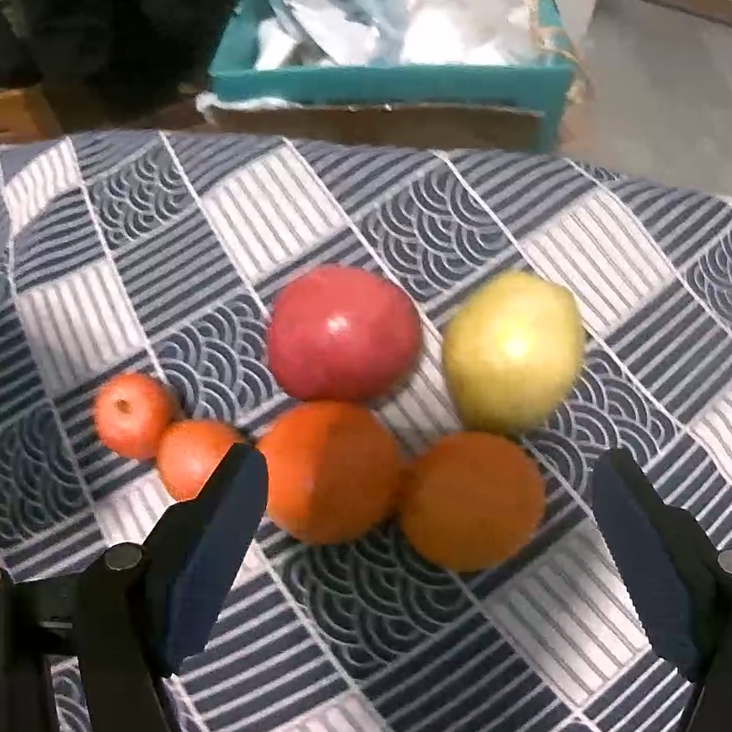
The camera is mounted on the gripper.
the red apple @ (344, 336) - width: 7 centimetres.
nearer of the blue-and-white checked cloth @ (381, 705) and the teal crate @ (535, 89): The blue-and-white checked cloth.
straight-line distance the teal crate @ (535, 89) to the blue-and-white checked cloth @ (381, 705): 48 centimetres.
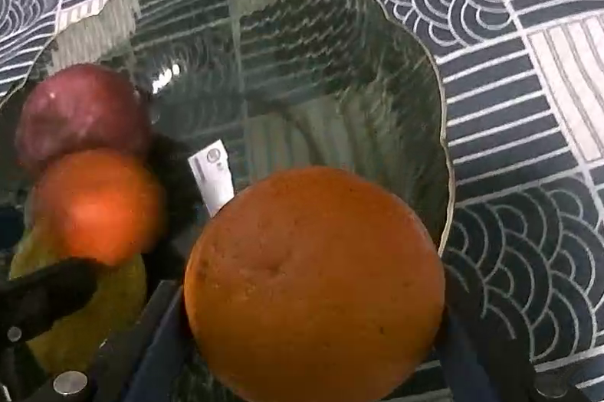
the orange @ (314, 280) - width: 6 centimetres.
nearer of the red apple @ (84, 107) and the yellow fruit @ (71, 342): The yellow fruit.
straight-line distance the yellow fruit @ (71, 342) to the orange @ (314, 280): 13 centimetres.
